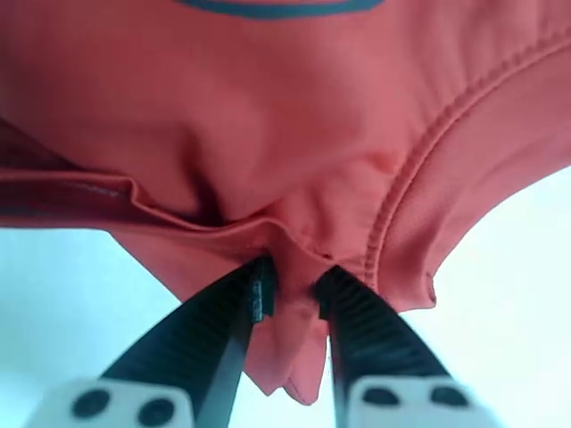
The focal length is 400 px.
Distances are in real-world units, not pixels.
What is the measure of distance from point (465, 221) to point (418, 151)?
31mm

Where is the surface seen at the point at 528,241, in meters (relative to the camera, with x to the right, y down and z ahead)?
(0.080, 0.009, 0.139)

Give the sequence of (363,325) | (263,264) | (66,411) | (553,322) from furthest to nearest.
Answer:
1. (553,322)
2. (263,264)
3. (363,325)
4. (66,411)

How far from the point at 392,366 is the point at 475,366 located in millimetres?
99

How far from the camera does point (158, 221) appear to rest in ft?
0.43

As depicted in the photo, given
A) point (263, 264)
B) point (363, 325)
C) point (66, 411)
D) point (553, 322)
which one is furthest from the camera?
point (553, 322)

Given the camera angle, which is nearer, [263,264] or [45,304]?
[263,264]

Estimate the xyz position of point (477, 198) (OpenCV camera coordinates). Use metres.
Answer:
(0.057, -0.005, 0.127)

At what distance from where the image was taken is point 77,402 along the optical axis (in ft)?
0.23

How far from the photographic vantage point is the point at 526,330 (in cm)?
15.5

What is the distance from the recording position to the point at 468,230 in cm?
13.6

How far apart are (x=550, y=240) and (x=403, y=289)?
5.2 centimetres

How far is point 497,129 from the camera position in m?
0.12

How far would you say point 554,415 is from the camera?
17.5 centimetres

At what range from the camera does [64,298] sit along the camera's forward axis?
15.9 cm

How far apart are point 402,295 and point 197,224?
75mm

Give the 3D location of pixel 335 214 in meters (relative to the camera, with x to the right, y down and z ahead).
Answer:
(0.013, 0.000, 0.129)

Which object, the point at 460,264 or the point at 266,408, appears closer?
the point at 460,264

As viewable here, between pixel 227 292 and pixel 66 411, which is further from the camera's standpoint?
pixel 227 292

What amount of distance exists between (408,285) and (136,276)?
0.10 m

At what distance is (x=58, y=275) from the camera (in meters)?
0.15

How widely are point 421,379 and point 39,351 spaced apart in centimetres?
16.5

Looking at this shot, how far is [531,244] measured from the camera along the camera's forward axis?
0.14m
